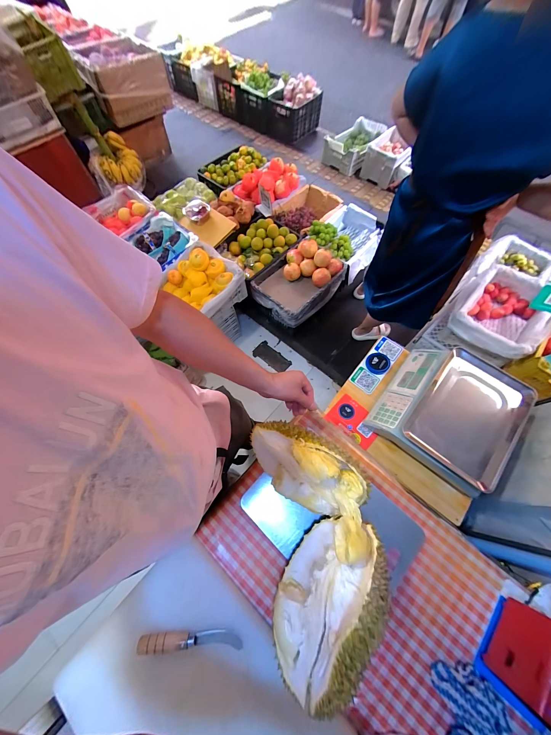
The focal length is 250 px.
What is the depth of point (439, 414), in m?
0.658
